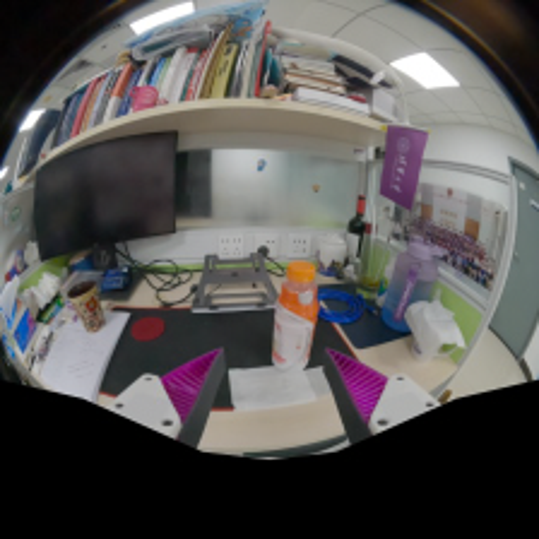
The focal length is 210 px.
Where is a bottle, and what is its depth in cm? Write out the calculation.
Location: (297, 309)
Edge pixels: (274, 312), (317, 320)
Span in pixels = √((317 - 274)² + (320 - 312)²) = 44 px
Actual span ≈ 6.2 cm
Distance from the camera = focal length × actual span / span in pixels = 210 × 6.2 / 44 = 29.6 cm
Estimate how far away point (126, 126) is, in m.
0.308
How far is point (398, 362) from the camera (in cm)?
33.9
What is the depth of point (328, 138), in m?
0.575
